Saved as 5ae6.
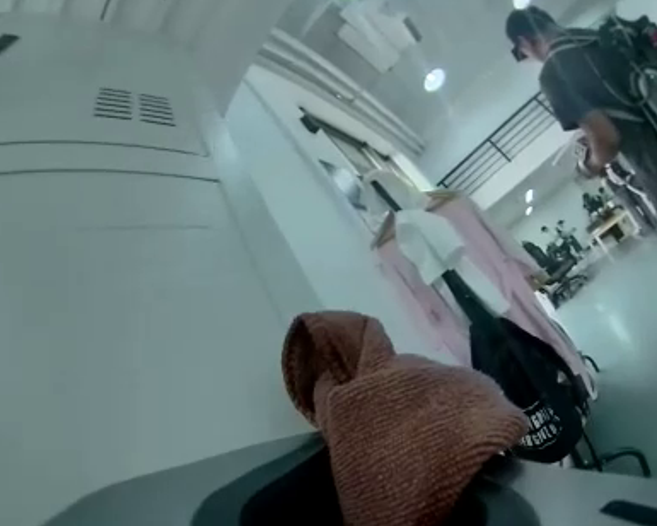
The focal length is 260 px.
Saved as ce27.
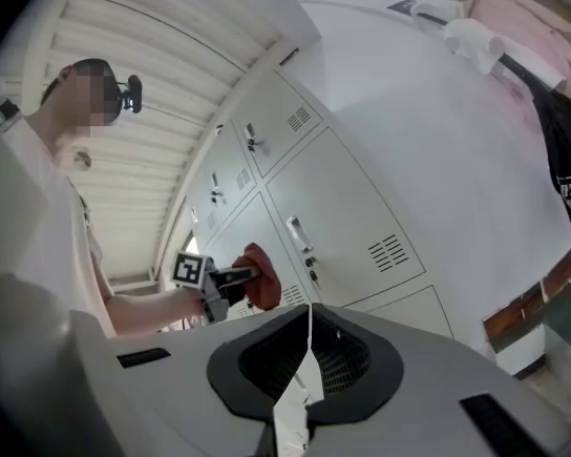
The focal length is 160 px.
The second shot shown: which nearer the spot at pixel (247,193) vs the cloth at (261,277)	cloth at (261,277)
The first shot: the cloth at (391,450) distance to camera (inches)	2.3
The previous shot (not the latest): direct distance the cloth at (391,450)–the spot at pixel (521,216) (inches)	239.3
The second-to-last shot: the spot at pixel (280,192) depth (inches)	47.5
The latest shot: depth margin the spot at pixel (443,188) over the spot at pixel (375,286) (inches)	7.0
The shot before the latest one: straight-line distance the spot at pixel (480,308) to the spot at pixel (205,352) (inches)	32.4
